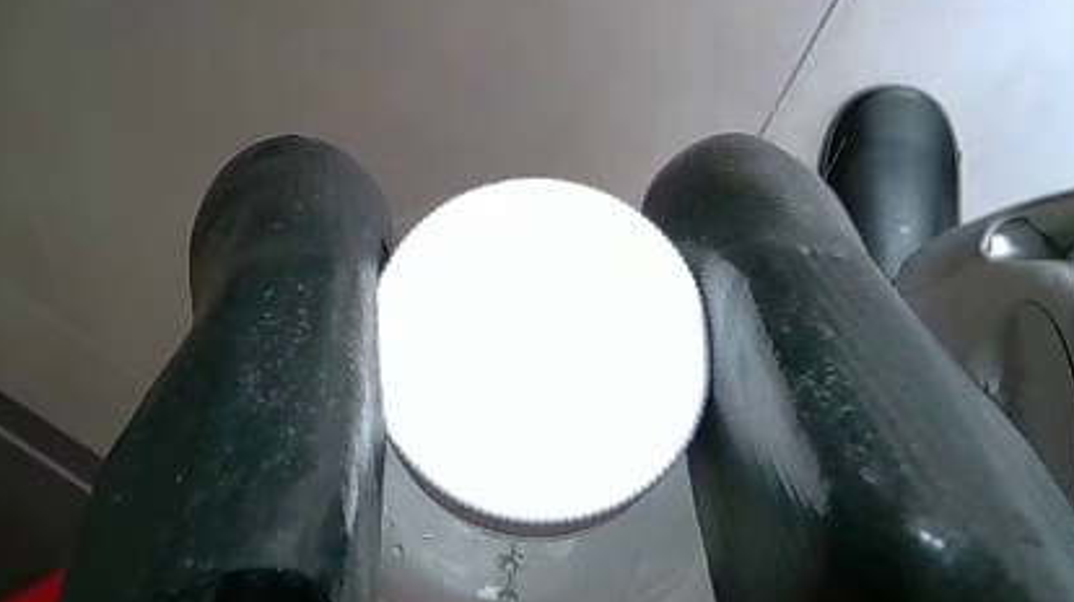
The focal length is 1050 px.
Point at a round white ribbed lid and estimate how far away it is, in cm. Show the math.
Location: (543, 341)
Endpoints: (543, 180), (543, 522)
Span in the image = 522 - 180 = 342 px
Actual span ≈ 2.7 cm
Depth = focal length * actual span / span in the image = 1050 * 2.7 / 342 = 8.3 cm
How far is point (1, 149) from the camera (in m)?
0.84
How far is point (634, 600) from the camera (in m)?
0.10
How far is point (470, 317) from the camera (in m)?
0.08
